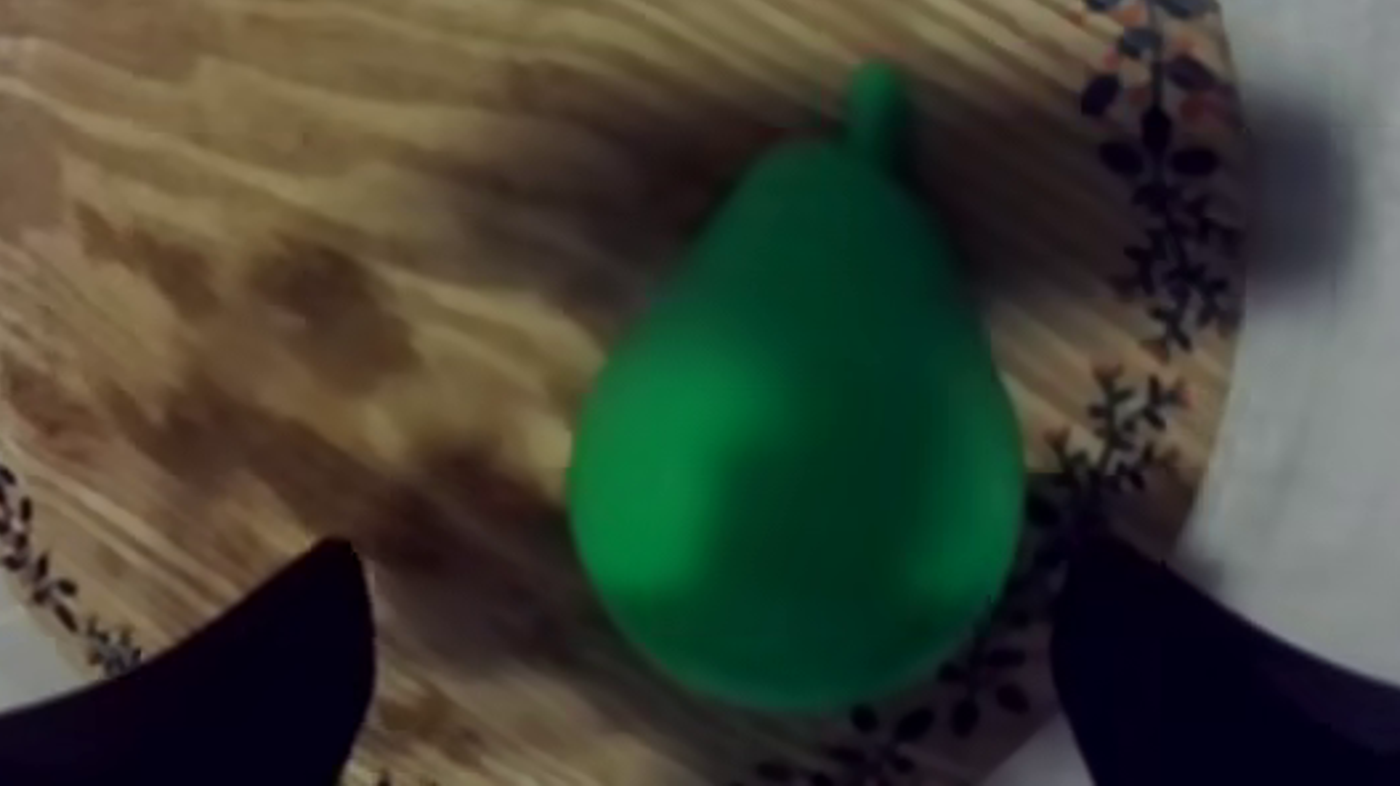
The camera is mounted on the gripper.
Q: What's the green pear at (800, 452)'s width?
[1] 9.1 centimeters
[2] 12.8 centimeters
[3] 18.0 centimeters
[4] 6.4 centimeters
A: 4
Q: Quick check: how far is the round wooden board at (280, 187) from the green pear at (800, 452)?
[1] 6.0 centimeters
[2] 13.0 centimeters
[3] 2.8 centimeters
A: 2
